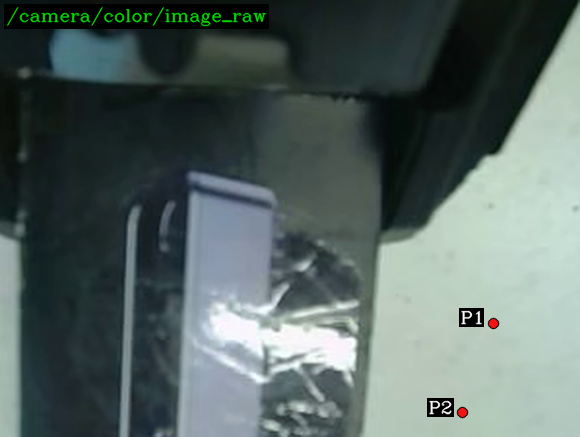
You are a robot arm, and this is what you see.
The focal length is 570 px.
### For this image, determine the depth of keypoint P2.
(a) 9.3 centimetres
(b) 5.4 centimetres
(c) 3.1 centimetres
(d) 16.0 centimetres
d

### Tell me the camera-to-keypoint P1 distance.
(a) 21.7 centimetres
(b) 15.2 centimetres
b

